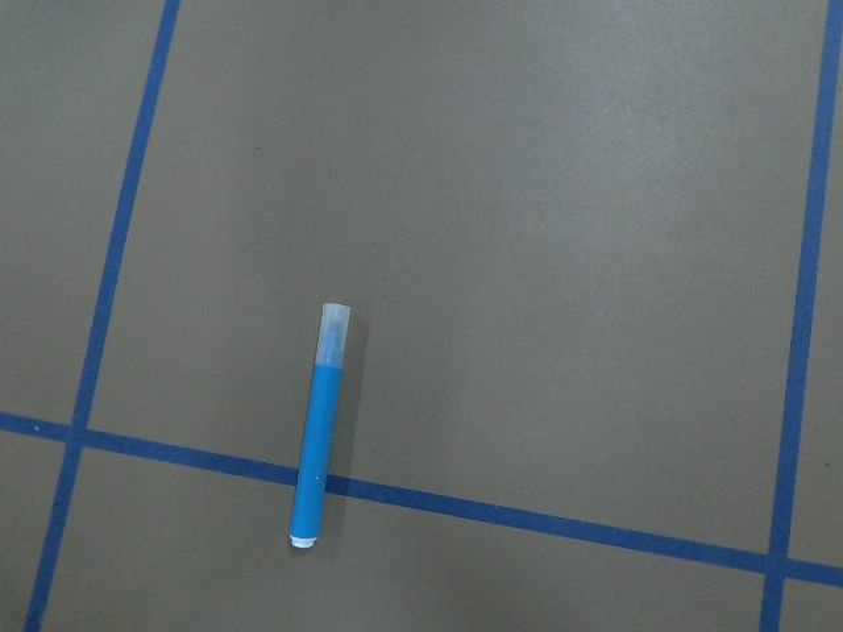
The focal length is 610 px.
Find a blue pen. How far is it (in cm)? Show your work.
Pixel: (306, 523)
Endpoints: (302, 546), (336, 304)
Apparent size = √((336 - 302)² + (546 - 304)²) = 244 px
Real size ≈ 13.3 cm
Depth = focal length × real size / apparent size = 610 × 13.3 / 244 = 33.2 cm
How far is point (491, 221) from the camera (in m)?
0.355
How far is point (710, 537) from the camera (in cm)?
32.5
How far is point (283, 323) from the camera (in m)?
0.355
